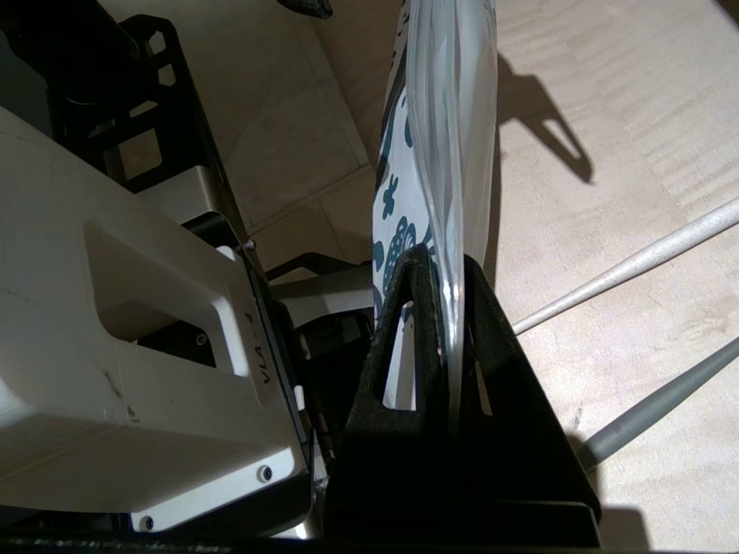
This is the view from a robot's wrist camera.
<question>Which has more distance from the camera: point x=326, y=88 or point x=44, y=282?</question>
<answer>point x=326, y=88</answer>
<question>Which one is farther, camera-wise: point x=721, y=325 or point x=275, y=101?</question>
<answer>point x=275, y=101</answer>
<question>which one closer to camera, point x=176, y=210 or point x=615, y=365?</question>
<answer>point x=615, y=365</answer>
